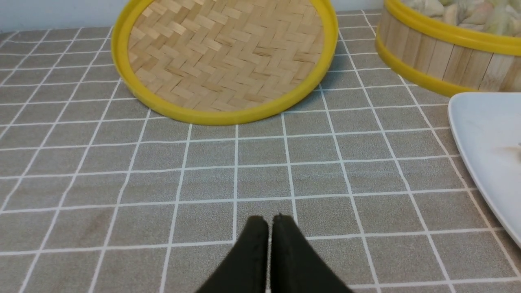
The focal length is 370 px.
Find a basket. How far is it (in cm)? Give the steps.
Location: (454, 59)
Edges: (438, 93), (458, 27)
Size in pixels = √((458 − 438)² + (93 − 27)²) = 69 px
Physical size ≈ 7.1 cm
Distance from the camera = focal length × physical size / size in pixels = 370 × 7.1 / 69 = 38.1 cm
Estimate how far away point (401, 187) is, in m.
0.305
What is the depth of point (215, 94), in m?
0.402
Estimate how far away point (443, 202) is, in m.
0.292
